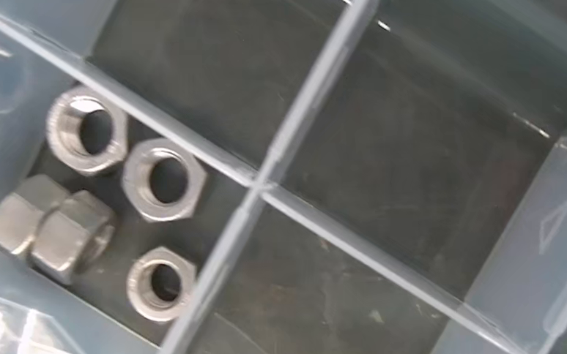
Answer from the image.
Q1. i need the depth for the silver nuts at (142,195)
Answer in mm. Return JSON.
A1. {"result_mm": 156}

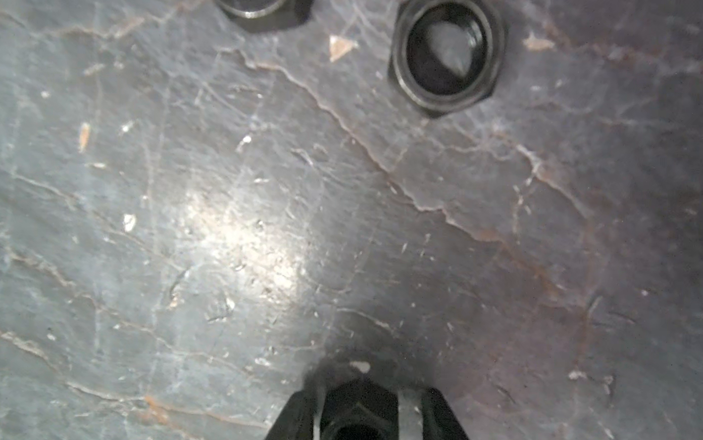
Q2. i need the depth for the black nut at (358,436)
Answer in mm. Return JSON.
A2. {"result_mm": 92}

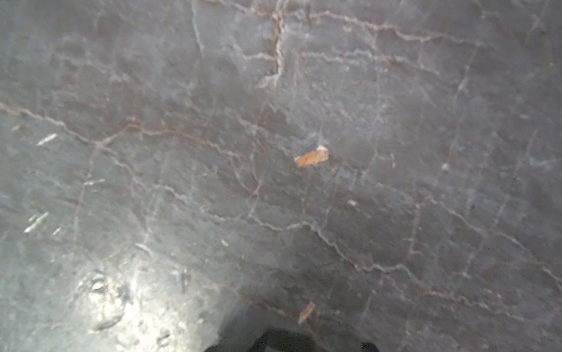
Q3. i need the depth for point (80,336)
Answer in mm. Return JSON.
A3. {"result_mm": 102}

